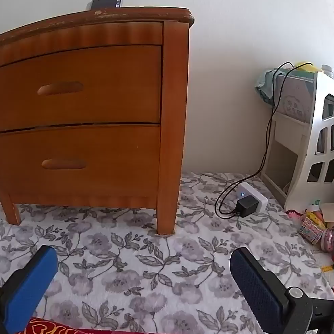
the nightstand seen at (78,124) depth (centimetres)	37
depth reading for the surface at (99,212) (centimetres)	54
greater camera distance (the surface at (42,183), the surface at (87,85))	surface at (42,183)
